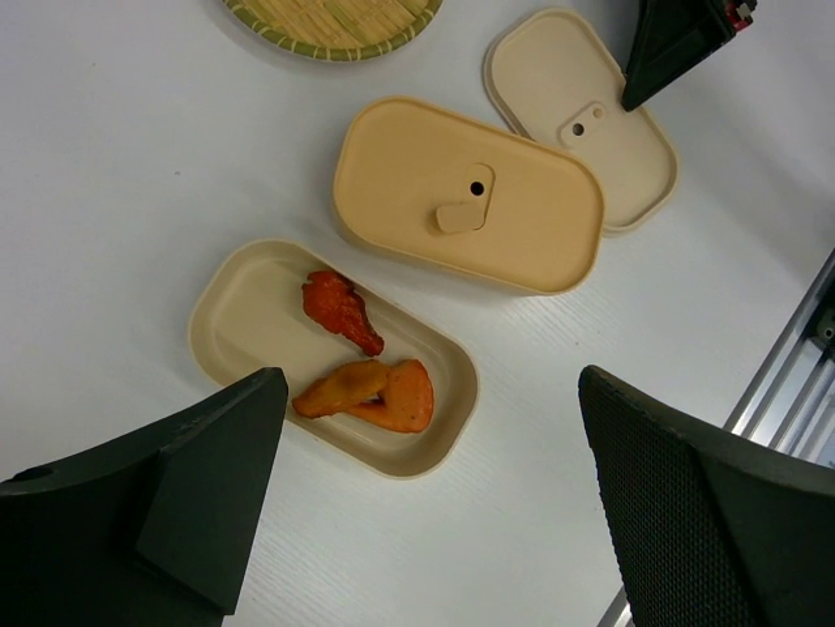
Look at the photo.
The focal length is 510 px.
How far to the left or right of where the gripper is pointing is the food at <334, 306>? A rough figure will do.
6 centimetres to the left
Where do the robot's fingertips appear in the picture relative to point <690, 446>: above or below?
above
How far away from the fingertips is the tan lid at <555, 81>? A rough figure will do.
35 centimetres
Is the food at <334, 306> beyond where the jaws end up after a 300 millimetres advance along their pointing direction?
no
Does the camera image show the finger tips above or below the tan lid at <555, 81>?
below
